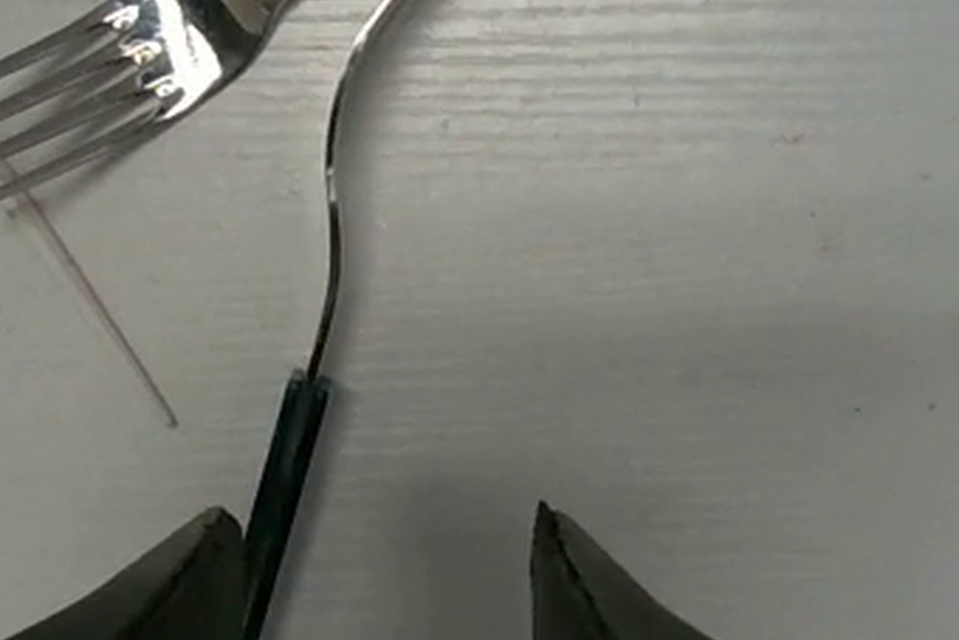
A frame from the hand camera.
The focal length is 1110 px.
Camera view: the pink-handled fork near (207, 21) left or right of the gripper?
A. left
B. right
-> A.
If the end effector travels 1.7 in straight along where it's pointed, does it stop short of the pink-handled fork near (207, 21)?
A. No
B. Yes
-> B.
